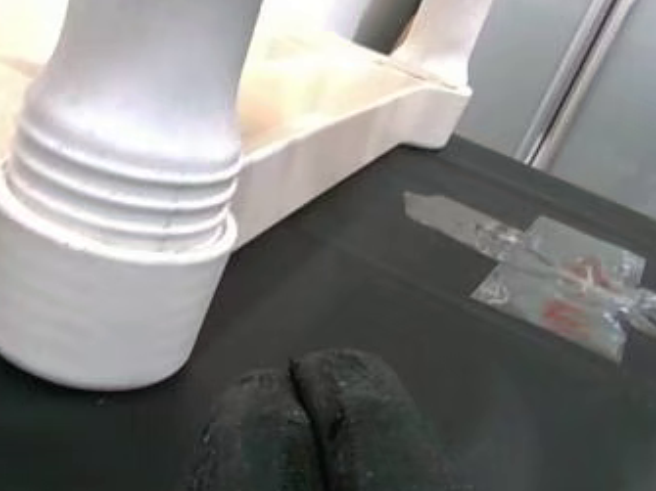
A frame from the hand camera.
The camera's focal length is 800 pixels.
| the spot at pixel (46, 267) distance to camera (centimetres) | 17.5 |
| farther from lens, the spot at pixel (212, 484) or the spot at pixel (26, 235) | spot at pixel (26, 235) |
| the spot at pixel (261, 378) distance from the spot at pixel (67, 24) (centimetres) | 11.0 |
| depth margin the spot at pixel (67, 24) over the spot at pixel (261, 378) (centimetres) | 7.8 |
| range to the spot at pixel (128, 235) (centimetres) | 17.6 |
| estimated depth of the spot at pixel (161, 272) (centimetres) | 18.2 |
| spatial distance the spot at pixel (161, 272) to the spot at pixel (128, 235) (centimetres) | 1.2 |
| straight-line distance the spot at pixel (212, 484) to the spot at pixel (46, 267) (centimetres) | 12.2 |
